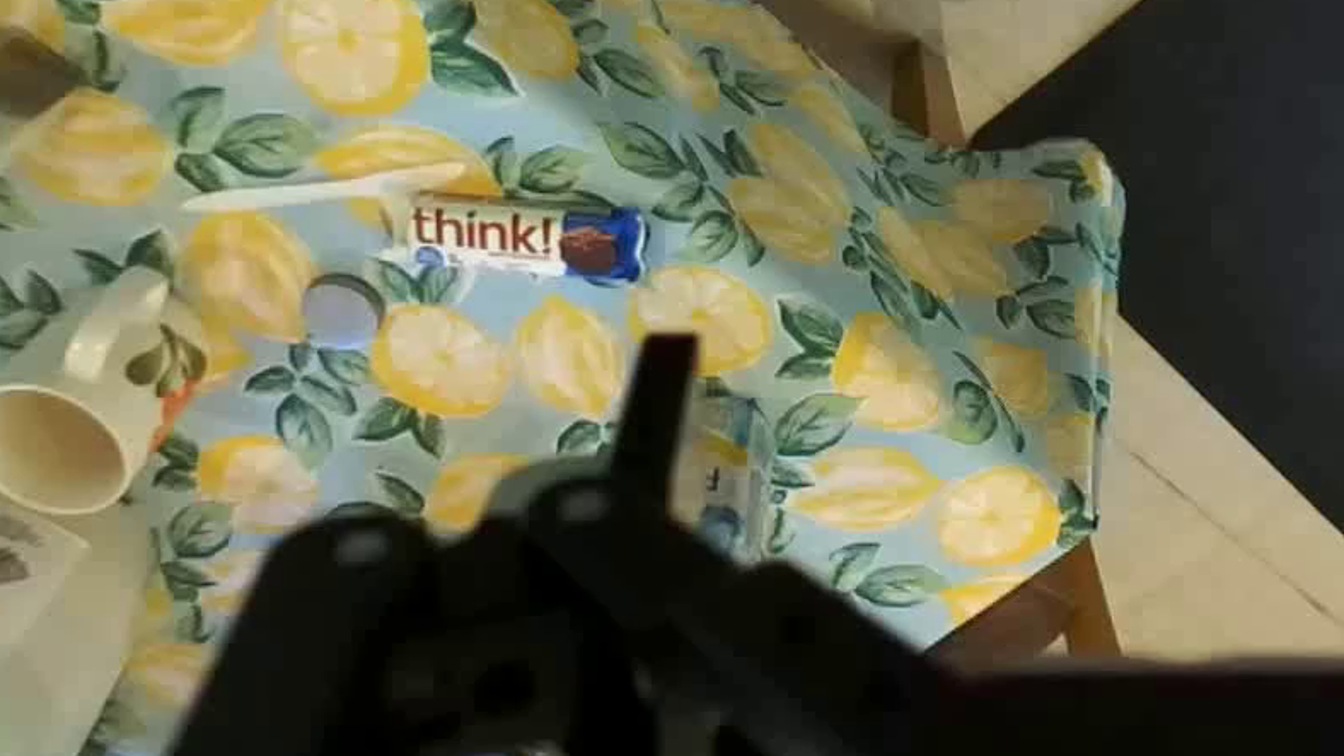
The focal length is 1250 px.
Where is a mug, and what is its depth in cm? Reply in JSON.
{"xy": [62, 422], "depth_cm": 65.0}
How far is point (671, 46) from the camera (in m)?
0.776
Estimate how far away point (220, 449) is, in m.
0.738
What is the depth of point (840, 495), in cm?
74.9
